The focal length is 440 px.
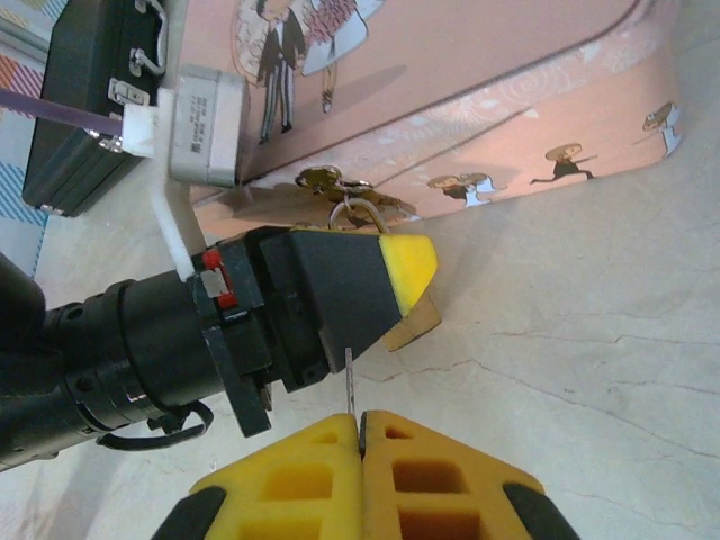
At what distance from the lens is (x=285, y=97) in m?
0.190

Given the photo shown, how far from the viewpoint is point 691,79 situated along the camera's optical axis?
0.558 ft

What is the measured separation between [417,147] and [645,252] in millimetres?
96

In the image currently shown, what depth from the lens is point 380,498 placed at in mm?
60

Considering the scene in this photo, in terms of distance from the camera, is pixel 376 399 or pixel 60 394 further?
pixel 376 399

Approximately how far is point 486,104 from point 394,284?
0.244 ft

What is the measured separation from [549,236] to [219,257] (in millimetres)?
138

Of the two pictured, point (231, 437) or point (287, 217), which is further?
point (231, 437)

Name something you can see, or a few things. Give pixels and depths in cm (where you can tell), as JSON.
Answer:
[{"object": "pink box", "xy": [473, 68], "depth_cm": 13.1}, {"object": "key", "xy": [350, 377]}, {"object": "small brass padlock", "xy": [415, 324], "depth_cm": 21.5}]

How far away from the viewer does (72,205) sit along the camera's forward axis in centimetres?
54.4

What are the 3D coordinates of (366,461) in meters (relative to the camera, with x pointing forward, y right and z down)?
(0.070, 0.002, 0.030)

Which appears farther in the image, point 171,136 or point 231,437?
point 231,437

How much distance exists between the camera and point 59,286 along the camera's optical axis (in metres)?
0.583

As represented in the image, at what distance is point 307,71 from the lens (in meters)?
0.184

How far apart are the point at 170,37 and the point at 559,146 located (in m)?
0.520

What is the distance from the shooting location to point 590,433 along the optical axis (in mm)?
167

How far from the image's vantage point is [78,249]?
0.565m

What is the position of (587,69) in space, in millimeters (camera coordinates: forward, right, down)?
(118, 63, -55)
